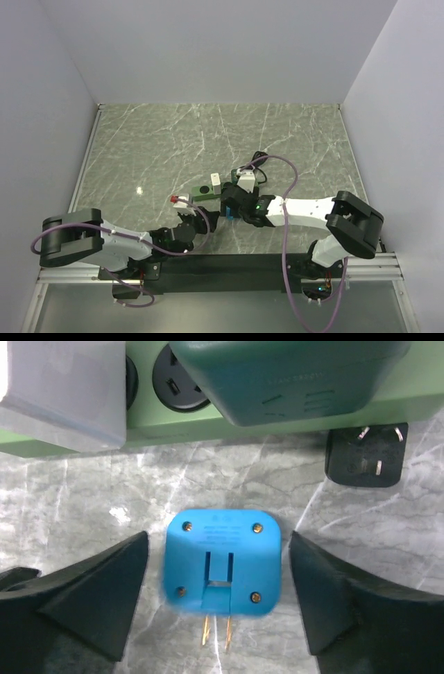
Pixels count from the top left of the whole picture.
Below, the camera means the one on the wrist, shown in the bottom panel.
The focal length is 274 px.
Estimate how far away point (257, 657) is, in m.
0.180
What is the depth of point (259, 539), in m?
0.150
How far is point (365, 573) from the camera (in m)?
0.091
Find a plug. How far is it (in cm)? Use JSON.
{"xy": [222, 562], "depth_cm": 15.3}
